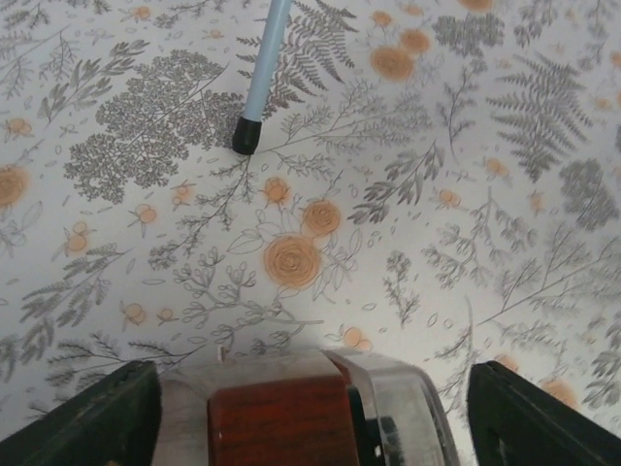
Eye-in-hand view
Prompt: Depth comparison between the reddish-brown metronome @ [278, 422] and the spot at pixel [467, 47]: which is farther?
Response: the spot at pixel [467, 47]

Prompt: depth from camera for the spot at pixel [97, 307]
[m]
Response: 0.26 m

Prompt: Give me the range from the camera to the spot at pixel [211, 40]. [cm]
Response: 36 cm

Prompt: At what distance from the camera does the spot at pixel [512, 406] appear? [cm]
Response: 7 cm

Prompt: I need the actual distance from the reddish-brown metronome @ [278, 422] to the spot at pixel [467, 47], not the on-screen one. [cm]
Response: 43 cm

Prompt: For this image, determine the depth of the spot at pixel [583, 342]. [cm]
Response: 30 cm

